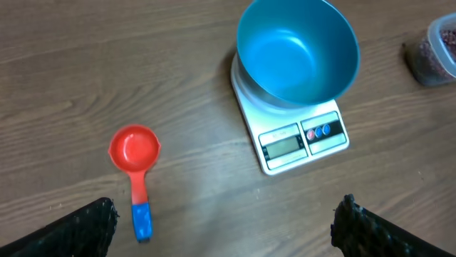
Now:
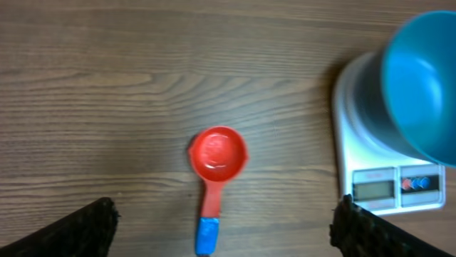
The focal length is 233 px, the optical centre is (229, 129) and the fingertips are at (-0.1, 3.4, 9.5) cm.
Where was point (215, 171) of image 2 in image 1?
[135, 164]
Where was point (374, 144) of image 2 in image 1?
[271, 109]
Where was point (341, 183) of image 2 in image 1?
[256, 149]
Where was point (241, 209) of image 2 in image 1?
[171, 192]
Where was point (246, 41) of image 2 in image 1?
[148, 54]
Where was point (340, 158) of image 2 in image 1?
[249, 128]
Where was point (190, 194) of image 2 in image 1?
[123, 190]
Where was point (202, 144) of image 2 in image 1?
[119, 144]
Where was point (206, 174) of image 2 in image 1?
[128, 168]
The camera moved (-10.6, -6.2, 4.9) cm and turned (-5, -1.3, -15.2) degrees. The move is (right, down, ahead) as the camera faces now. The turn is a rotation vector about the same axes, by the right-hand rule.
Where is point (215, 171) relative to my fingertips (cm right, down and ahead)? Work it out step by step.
In image 1: (135, 164)
Lens distortion: small
With the camera's turn undone = (135, 164) rotated by (5, 1.3, 15.2) degrees = (138, 119)
Shift in x = 138 − 215 = -77 px
Pixels from centre = 138 − 229 = -91 px
Depth = (focal length × move right − pixels from centre × move ahead) / shift = (233 × (-10.6) − (-91) × 4.9) / (-77) = (-2469.8 − (-445.9)) / (-77) = -2023.9 / (-77) = 26.3 cm
Right of the camera = (x − centre x) × depth / focal length = (215 − 229) × 26.3 / 233 = -1.6 cm
Down from the camera = (y − centre y) × depth / focal length = (171 − 129) × 26.3 / 233 = 4.7 cm
Offset = (right, down, depth) − fingertips = (-1.6, 4.7, 26.3) − (-0.1, 3.4, 9.5) = (-1.5, 1.3, 16.8) cm
Would closing now pinch that exact spot? no
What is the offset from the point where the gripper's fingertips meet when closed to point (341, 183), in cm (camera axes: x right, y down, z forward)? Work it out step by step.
In image 1: (256, 149)
Lens distortion: small
With the camera's turn undone = (256, 149) rotated by (5, 1.3, 15.2) degrees = (258, 136)
Shift in x = 258 − 341 = -83 px
Pixels from centre = 258 − 229 = 29 px
Depth = (focal length × move right − pixels from centre × move ahead) / shift = (233 × (-10.6) − 29 × 4.9) / (-83) = (-2469.8 − 142.1) / (-83) = -2611.9 / (-83) = 31.5 cm
Right of the camera ≈ 15.3 cm
Down from the camera ≈ 7.4 cm
Offset = (right, down, depth) − fingertips = (15.3, 7.4, 31.5) − (-0.1, 3.4, 9.5) = (15.4, 4.0, 22.0) cm
Would closing now pinch that exact spot? no
